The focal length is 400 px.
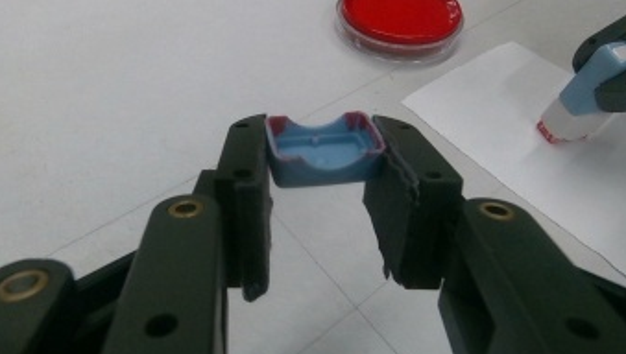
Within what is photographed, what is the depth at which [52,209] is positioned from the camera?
0.559ft

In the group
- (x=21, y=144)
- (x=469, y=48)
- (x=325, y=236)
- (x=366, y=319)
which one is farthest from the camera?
(x=469, y=48)

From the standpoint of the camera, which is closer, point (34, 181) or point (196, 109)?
point (34, 181)

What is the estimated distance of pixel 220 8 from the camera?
27.6 cm

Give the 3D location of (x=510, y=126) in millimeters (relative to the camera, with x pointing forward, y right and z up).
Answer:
(219, 105, 27)

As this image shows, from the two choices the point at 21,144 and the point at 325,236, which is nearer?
the point at 325,236

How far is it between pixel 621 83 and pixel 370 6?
14.6 cm

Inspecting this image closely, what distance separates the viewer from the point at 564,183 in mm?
197

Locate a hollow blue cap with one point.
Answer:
(322, 148)

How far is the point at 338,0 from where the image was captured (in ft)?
0.865

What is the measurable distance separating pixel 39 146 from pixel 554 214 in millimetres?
247

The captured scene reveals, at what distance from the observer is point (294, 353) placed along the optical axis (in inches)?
5.55

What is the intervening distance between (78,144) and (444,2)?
237 millimetres

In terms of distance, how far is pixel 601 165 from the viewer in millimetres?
205

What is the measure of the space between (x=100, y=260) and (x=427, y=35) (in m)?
0.212

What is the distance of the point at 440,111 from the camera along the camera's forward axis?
0.732ft

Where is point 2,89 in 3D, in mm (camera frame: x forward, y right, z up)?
(215, -174, 49)

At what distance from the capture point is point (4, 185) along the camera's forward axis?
176mm
